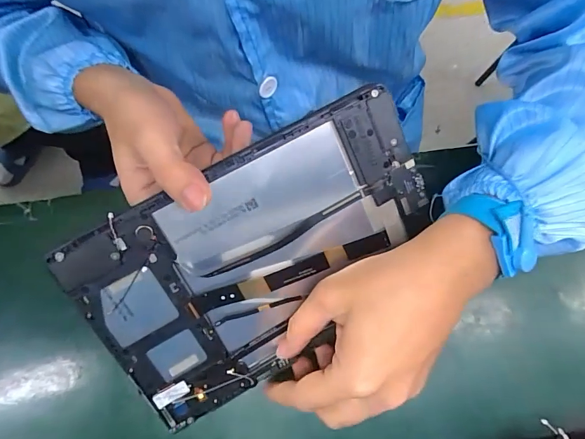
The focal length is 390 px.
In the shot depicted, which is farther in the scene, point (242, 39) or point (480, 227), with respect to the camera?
point (242, 39)

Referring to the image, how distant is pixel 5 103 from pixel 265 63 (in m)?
0.498

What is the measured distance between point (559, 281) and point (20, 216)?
0.463m

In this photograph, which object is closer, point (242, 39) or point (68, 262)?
point (68, 262)

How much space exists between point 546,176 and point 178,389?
0.271 metres

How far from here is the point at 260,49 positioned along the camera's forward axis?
305mm

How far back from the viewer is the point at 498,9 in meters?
0.314

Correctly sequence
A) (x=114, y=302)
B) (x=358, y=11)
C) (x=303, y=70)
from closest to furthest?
(x=114, y=302), (x=358, y=11), (x=303, y=70)

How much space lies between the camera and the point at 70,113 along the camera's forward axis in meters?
0.320

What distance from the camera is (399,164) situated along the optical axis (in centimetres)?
27.5

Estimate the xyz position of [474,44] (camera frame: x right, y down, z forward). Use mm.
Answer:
(554, -532, 1155)

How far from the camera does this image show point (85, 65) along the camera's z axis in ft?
0.981

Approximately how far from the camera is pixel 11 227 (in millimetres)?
335

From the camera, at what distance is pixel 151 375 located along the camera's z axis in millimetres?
263

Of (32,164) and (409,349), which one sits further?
(32,164)

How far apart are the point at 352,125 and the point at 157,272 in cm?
16.0

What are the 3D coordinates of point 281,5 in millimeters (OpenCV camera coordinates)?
(-8, -149, 265)

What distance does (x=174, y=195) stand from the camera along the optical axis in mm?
227

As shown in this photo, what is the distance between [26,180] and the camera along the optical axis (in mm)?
1061

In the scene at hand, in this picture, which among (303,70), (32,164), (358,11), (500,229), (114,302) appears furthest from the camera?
(32,164)

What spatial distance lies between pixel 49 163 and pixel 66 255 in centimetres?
100.5

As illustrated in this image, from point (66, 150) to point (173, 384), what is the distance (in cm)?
95.8

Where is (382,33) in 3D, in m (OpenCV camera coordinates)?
(0.072, -0.148, 0.305)
